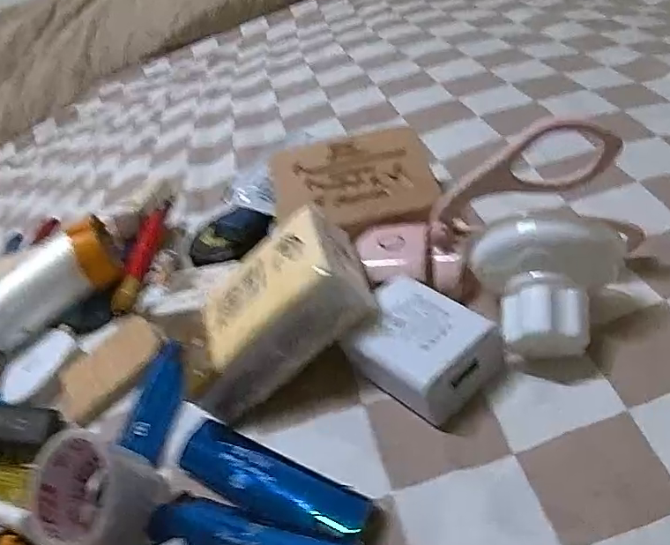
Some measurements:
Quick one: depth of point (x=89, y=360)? The distance from the camera to point (x=89, y=360) is 253 millimetres.
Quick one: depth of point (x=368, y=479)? The distance from the camera to point (x=368, y=479) is 160 millimetres.
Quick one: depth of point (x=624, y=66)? The distance from the camera to point (x=624, y=66) is 340 millimetres.
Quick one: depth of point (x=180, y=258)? The distance from the camera to point (x=180, y=258) is 305 millimetres.
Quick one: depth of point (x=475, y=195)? The distance from the camera to point (x=475, y=195) is 192 millimetres.
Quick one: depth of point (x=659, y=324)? The distance from the camera to point (x=659, y=324) is 167 millimetres.
